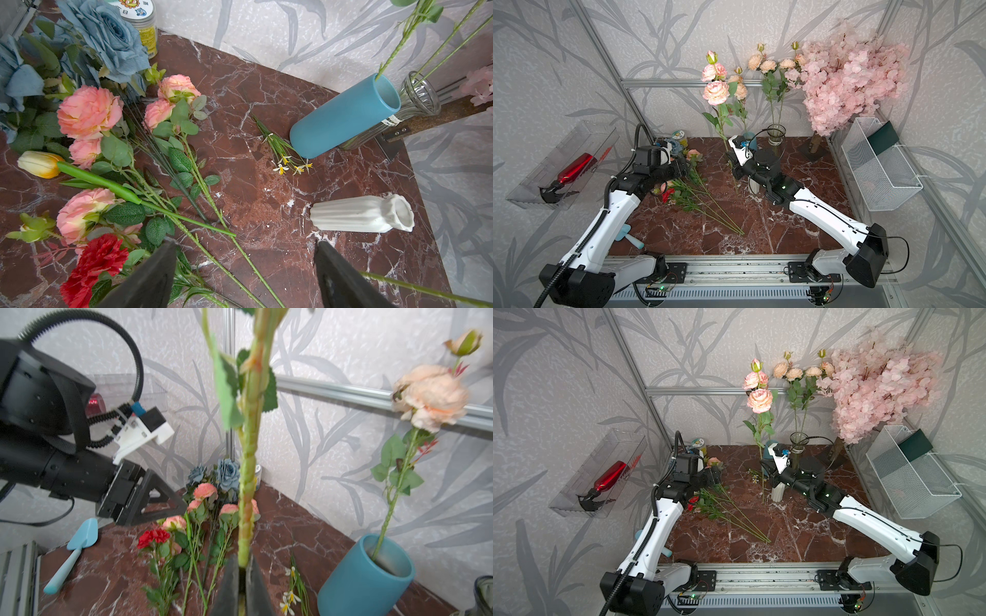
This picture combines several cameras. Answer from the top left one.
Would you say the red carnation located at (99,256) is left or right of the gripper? Left
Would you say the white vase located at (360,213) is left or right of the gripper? Right
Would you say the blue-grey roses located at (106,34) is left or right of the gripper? Left
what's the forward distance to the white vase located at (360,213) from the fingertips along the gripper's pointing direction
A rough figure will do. 6 inches
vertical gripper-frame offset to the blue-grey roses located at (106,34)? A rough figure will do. 5 inches up
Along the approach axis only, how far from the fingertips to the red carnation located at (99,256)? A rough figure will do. 2 inches
